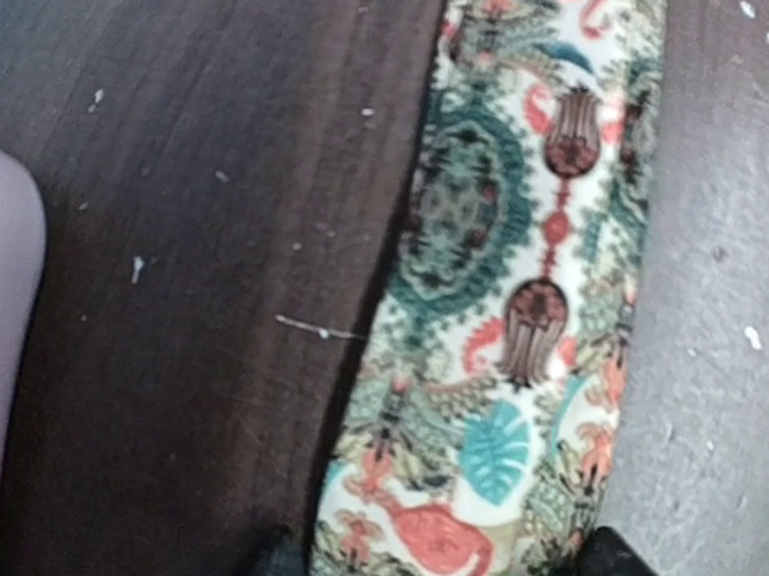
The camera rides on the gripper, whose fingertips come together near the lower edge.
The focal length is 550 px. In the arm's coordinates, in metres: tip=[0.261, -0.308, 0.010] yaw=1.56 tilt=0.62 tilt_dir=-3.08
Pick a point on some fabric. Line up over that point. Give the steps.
Fabric: at (474, 453)
Where the gripper would land: (441, 557)
Offset right in the image ≈ 0.006 m
Offset up in the image ≈ 0.022 m
Image right, in the arm's axes = (cos(yaw), sin(yaw)) = (cos(1.56), sin(1.56)) = (0.011, 1.000)
Image up, in the arm's axes = (-sin(yaw), cos(yaw)) = (-1.000, 0.011)
Move = offset right × image right + offset up × image up = 0.006 × (0.011, 1.000) + 0.022 × (-1.000, 0.011) = (-0.022, 0.006) m
Goal = tip + move = (0.261, -0.308) + (-0.022, 0.006) = (0.239, -0.302) m
Distance to move = √((-0.022)² + 0.006²) = 0.023 m
Lined up to begin with (within 0.02 m)? 0.023 ≥ 0.02, so no
